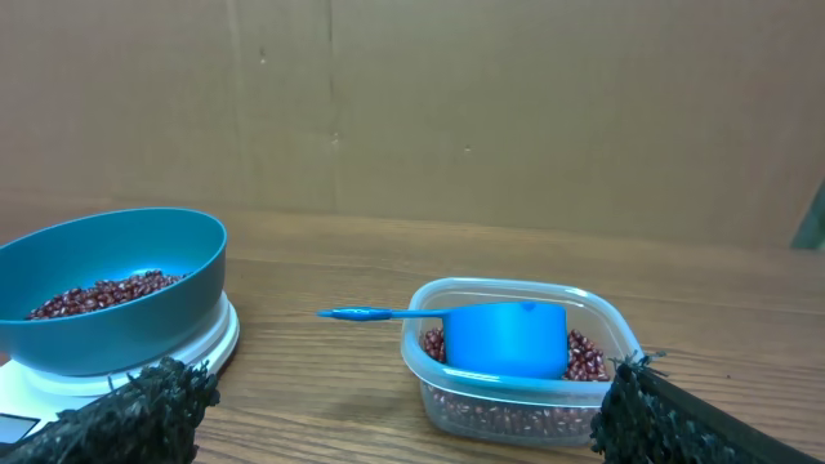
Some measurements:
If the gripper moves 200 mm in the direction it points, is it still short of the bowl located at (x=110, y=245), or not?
yes
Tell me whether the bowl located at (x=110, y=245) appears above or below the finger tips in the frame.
above
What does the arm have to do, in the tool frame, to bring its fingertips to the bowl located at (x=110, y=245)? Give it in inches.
left 10.8 / down 3.9 / forward 10.4
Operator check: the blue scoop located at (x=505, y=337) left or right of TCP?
right
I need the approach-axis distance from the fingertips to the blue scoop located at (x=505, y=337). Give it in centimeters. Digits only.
13.5
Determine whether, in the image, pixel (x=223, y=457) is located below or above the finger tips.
below
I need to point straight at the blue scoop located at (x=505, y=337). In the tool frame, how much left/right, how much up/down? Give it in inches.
right 2.3 / down 3.8
